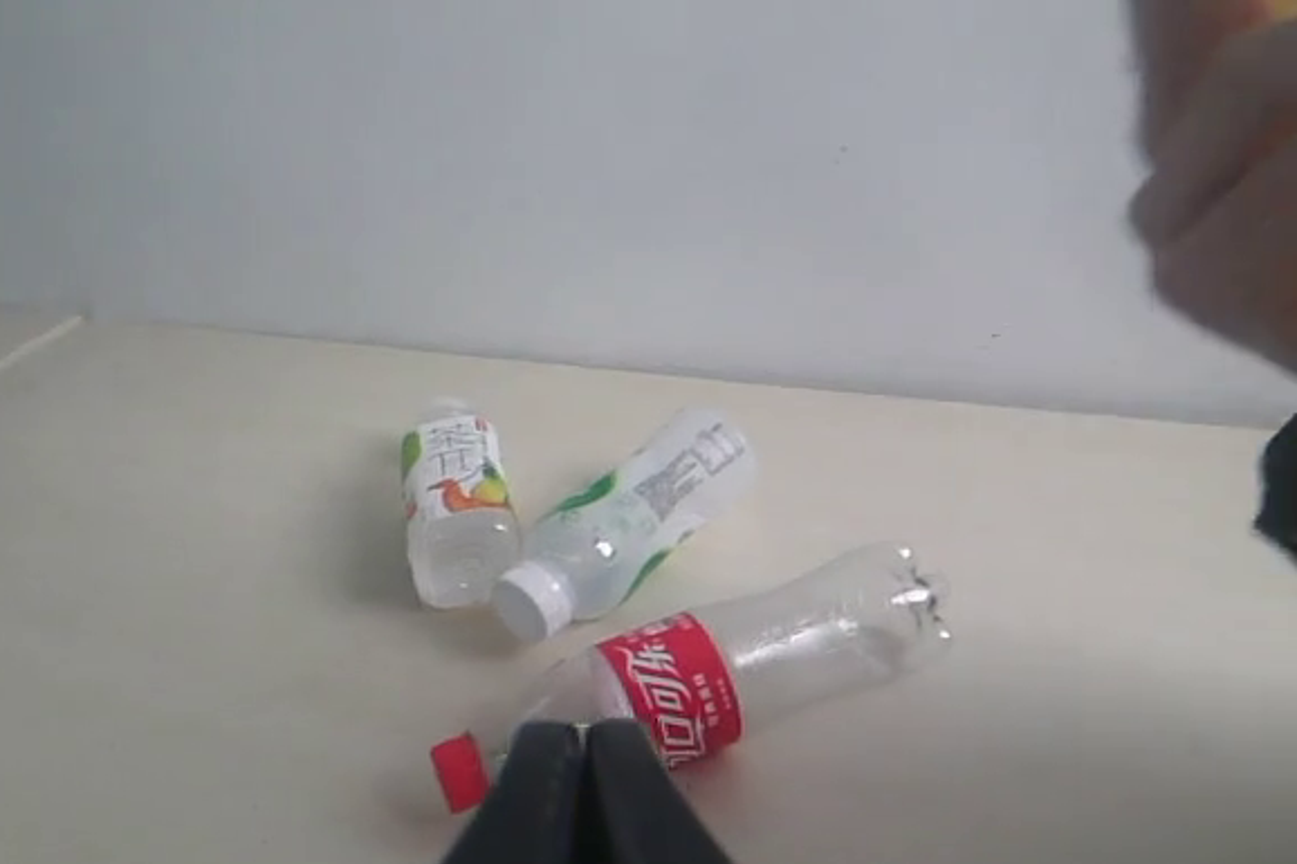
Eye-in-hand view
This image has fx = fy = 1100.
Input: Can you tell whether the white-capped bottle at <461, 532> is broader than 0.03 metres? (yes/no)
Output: Yes
